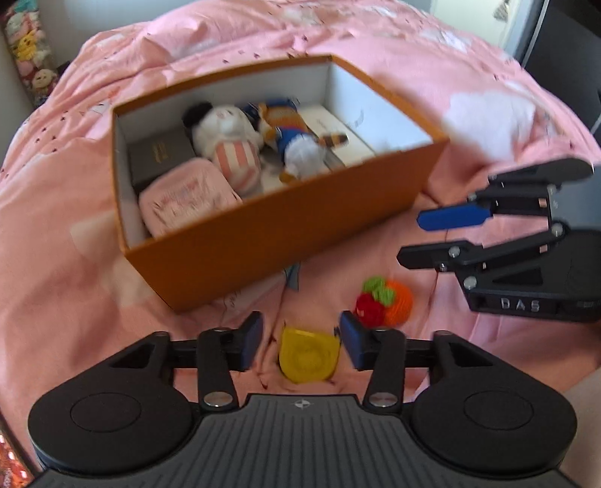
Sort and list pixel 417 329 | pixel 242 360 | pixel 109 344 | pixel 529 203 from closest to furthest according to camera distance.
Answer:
pixel 242 360, pixel 529 203, pixel 109 344, pixel 417 329

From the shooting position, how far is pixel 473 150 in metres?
0.289

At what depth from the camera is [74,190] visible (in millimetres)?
231

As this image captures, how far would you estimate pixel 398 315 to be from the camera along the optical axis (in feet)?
0.783

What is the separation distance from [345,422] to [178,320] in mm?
217

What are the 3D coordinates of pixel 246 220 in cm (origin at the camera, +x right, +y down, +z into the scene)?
(-3.6, -2.0, 18.1)

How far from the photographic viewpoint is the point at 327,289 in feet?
0.893

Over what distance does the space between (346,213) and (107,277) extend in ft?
0.744

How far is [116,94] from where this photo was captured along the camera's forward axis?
41.6cm

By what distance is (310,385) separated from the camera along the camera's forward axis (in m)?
0.229

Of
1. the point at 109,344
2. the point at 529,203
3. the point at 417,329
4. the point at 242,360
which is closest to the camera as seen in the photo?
the point at 242,360

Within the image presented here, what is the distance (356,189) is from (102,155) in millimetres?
339

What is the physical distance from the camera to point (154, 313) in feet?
0.712

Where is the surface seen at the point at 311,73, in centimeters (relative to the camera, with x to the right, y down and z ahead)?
(1.4, -24.7, 33.6)

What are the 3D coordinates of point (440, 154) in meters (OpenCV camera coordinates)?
(0.141, -0.097, 0.248)

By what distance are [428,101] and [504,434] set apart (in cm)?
39.0

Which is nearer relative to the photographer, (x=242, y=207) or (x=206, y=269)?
(x=242, y=207)

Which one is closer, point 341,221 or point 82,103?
point 341,221

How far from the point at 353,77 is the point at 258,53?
0.806ft

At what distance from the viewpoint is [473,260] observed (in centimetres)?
12.5

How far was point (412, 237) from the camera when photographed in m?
0.293

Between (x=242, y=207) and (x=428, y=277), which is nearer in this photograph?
(x=242, y=207)

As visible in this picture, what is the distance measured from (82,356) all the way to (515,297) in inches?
9.70
